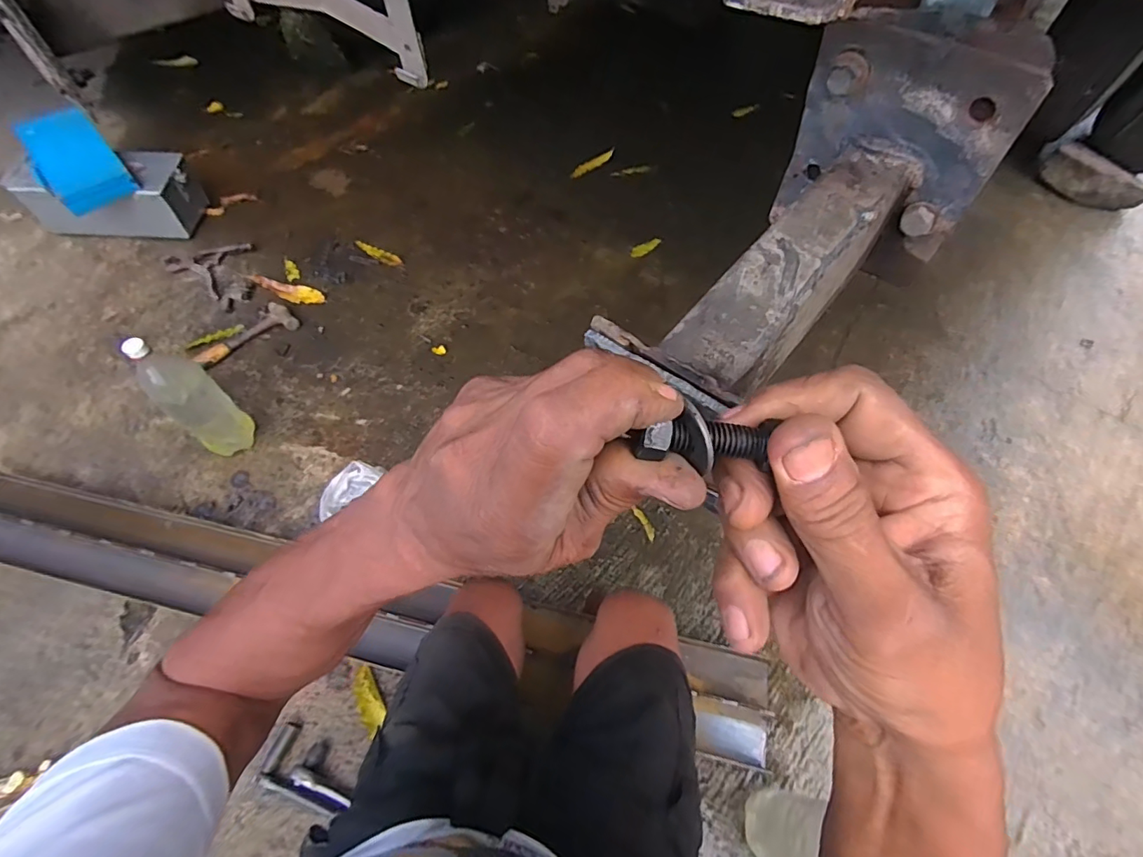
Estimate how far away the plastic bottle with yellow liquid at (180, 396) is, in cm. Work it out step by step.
Edge pixels: (130, 338), (243, 451)
True size ≈ 28.6 cm
Size in the image = sqrt((243 - 130)^2 + (451 - 338)^2) = 160 px
Focal length ≈ 510 px
Depth = focal length * true size / size in the image = 510 * 28.6 / 160 = 91.2 cm
